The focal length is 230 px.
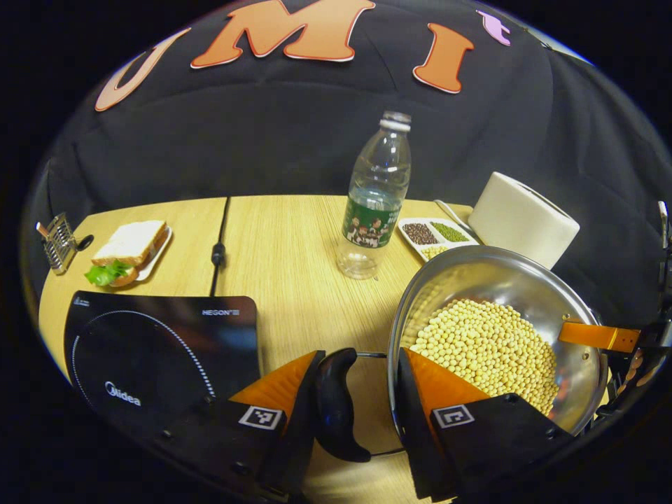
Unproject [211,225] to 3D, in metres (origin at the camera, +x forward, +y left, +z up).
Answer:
(0.332, 0.210, 0.050)

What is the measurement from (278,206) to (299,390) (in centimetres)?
37.6

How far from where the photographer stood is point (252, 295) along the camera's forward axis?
0.233m

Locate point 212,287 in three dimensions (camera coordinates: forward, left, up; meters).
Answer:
(0.223, 0.140, -0.045)

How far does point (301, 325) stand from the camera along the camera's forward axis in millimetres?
211

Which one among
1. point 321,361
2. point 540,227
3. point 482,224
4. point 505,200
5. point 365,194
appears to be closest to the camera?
point 321,361

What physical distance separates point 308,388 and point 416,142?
57.8cm

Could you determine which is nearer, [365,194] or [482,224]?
[365,194]

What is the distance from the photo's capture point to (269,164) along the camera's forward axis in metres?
0.449

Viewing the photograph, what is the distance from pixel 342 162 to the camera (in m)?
0.474

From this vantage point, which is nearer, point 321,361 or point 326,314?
point 321,361

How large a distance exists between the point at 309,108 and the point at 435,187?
0.421 m

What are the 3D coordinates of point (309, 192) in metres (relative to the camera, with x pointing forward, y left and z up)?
(0.518, 0.065, 0.161)

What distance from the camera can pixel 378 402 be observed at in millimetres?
150

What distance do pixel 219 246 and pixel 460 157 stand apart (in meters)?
0.636

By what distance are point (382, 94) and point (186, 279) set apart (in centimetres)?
52.9

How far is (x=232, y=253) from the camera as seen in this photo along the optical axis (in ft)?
0.928

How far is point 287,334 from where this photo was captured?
19.9 centimetres

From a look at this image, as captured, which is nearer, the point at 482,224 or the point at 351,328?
the point at 351,328

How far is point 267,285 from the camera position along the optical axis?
24.8 cm

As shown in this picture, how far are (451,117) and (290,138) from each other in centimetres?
40.7

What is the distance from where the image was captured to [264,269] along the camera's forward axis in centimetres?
26.8

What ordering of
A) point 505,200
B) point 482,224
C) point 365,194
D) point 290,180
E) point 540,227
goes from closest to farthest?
point 365,194
point 540,227
point 505,200
point 482,224
point 290,180
